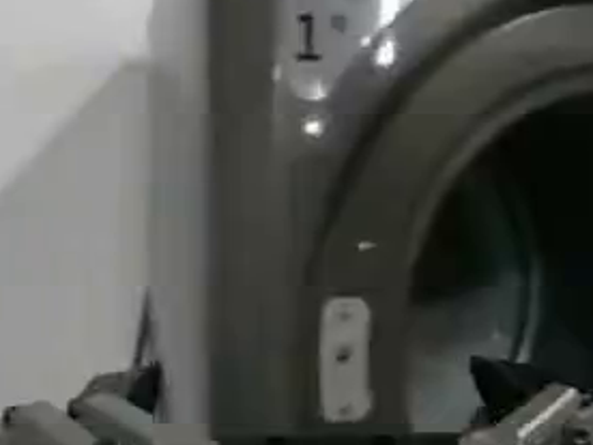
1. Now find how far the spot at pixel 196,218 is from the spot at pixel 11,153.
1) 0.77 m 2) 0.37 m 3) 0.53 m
1
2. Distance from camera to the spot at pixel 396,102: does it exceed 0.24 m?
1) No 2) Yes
2
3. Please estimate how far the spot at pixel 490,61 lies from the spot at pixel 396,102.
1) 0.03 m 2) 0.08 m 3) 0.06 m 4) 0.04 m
2
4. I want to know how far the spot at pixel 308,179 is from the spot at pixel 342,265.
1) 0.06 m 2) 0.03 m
1
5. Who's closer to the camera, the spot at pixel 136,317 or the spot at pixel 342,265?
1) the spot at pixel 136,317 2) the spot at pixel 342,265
2
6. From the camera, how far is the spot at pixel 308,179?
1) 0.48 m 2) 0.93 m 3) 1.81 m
1
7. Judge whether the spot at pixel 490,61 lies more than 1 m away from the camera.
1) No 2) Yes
1
